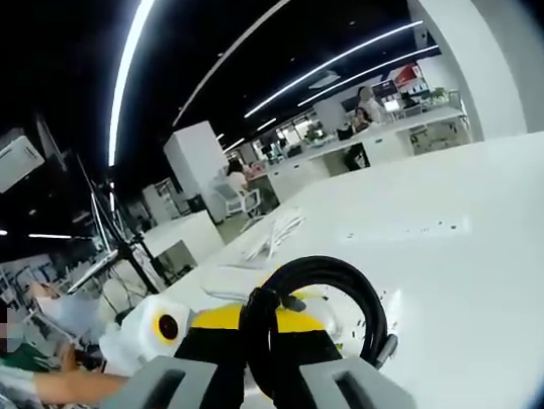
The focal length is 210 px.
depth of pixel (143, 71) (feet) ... 6.9
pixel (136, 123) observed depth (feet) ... 10.8
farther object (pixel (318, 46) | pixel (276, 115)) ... pixel (276, 115)
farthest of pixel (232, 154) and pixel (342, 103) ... pixel (232, 154)
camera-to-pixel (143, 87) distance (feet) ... 8.1
